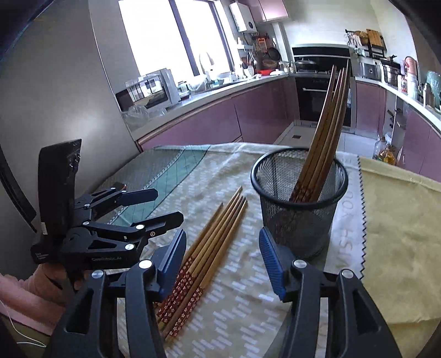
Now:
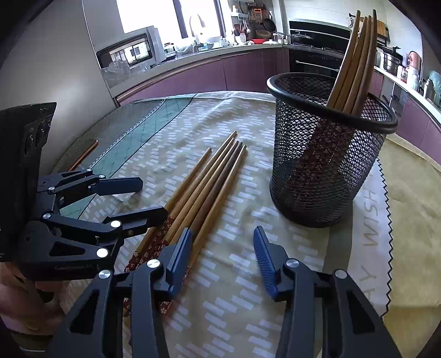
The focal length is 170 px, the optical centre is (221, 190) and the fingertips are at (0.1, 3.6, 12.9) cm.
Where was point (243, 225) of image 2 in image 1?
[242, 261]
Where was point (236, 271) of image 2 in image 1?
[235, 292]
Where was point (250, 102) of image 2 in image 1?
[254, 155]
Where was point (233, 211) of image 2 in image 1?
[236, 252]
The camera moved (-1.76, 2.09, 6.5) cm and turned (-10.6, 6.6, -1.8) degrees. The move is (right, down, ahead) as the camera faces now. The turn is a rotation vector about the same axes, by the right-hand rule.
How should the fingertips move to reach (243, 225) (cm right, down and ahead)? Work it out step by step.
In image 1: (242, 261)
Lens distortion: small
Without the rotation = (242, 261) rotated by (10.6, -6.6, 1.8) degrees = (220, 226)
Shift in x = 220 − 243 = -23 px
Pixels from centre = 220 − 221 = -1 px
Depth = (focal length × move right − pixels from centre × move ahead) / shift = (170 × (-1.76) − (-1) × 6.5) / (-23) = (-299.2 − (-6.5)) / (-23) = -292.7 / (-23) = 12.7 cm
Right of the camera = (x − centre x) × depth / focal length = (243 − 221) × 12.7 / 170 = 1.6 cm
Down from the camera = (y − centre y) × depth / focal length = (225 − 190) × 12.7 / 170 = 2.6 cm
From the fingertips = (right, down, depth) − fingertips = (1.6, 2.6, 12.7) − (0.1, 3.6, 12.9) = (1.5, -1.0, -0.2) cm
Would closing now pinch that exact spot? maybe
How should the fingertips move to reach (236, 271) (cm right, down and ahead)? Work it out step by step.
In image 1: (235, 292)
Lens distortion: significant, but it mostly cancels in the depth
Without the rotation = (235, 292) rotated by (10.6, -6.6, 1.8) degrees = (213, 253)
Shift in x = 213 − 236 = -23 px
Pixels from centre = 213 − 221 = -8 px
Depth = (focal length × move right − pixels from centre × move ahead) / shift = (170 × (-1.76) − (-8) × 6.5) / (-23) = (-299.2 − (-52)) / (-23) = -247.2 / (-23) = 10.7 cm
Right of the camera ≈ 1.0 cm
Down from the camera ≈ 5.5 cm
From the fingertips = (right, down, depth) − fingertips = (1.0, 5.5, 10.7) − (0.1, 3.6, 12.9) = (0.9, 1.9, -2.2) cm
Would closing now pinch that exact spot? maybe
